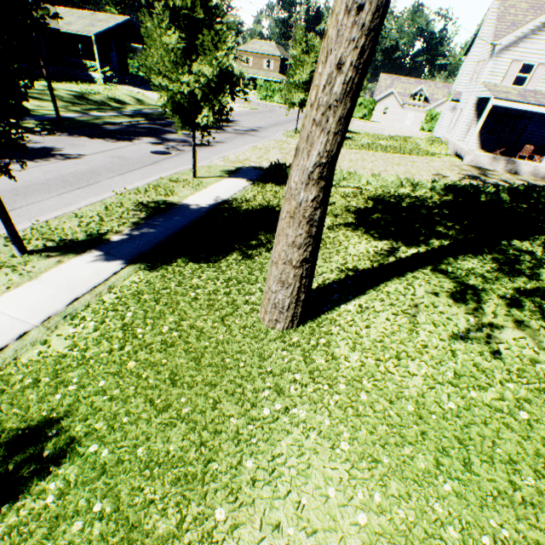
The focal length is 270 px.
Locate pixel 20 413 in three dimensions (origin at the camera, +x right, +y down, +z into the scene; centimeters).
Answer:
(-317, 177, 343)

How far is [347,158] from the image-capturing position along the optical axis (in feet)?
59.5

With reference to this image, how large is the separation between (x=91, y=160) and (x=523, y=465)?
15573mm

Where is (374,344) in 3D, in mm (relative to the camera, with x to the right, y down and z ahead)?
(1683, 1190, 4508)

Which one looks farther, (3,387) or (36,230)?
(36,230)

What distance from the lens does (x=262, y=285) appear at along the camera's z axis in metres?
5.91

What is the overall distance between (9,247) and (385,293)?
8.32m

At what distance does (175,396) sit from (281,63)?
2917 inches

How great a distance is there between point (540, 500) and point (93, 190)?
12334mm

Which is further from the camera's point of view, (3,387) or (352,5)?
(3,387)

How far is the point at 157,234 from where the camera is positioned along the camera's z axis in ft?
24.5

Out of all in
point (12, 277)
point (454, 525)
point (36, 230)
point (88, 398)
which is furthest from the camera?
point (36, 230)

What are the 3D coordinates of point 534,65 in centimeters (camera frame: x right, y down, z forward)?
(2045, -1619, 2128)

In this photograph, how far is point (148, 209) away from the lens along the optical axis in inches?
335

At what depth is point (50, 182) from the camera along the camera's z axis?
31.1 ft

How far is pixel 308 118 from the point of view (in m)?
3.12

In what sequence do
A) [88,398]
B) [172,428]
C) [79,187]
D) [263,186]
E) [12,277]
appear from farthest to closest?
[263,186]
[79,187]
[12,277]
[88,398]
[172,428]

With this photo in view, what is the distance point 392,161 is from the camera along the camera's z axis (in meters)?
18.1

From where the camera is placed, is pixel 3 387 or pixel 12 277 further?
pixel 12 277

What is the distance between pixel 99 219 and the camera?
757cm

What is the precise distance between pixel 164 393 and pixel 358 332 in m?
3.22

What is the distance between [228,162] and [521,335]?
13.8m

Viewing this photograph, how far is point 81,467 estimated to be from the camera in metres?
2.95
